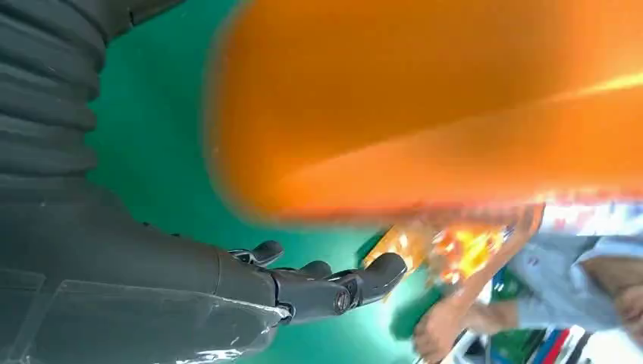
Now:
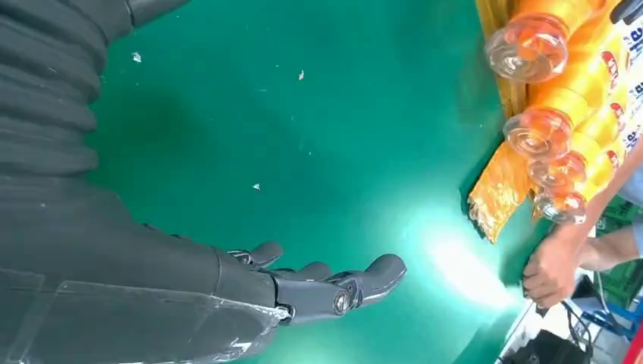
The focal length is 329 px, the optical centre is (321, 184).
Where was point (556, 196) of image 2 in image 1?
[441, 270]
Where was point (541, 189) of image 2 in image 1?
[431, 263]
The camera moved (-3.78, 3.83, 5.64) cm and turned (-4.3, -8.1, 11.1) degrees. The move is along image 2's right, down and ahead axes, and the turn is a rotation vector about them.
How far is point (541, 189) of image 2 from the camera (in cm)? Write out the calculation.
In image 1: (431, 263)
Lens distortion: small
Corrected for the turn = (431, 263) rotated by (4.3, 8.1, -11.1) degrees = (495, 213)
Disparity in x = 495 - 541 = -46 px
Pixels from centre = 495 - 321 = 174 px
Depth = (focal length · move right - pixels from centre · move ahead) / disparity = (329 · (-3.78) - 174 · 5.64) / (-46) = (-1243.62 - 981.36) / (-46) = -2224.98 / (-46) = 48.4 cm
